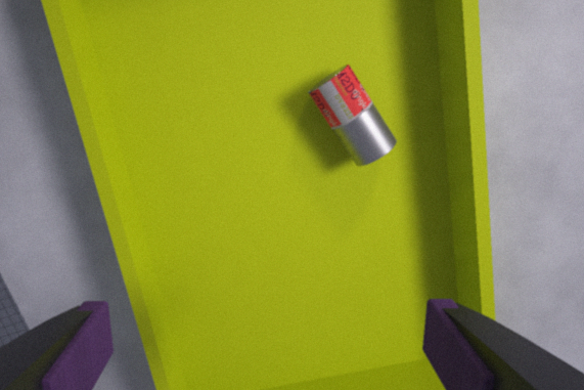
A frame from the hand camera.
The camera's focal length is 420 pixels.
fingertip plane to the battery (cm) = 10.6
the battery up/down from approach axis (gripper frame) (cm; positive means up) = 5.5
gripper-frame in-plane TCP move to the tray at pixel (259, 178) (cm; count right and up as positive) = (-0.5, 1.6)
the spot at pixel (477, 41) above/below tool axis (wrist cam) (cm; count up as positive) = 9.2
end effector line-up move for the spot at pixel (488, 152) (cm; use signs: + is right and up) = (13.5, 3.1)
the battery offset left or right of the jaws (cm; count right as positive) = 4.5
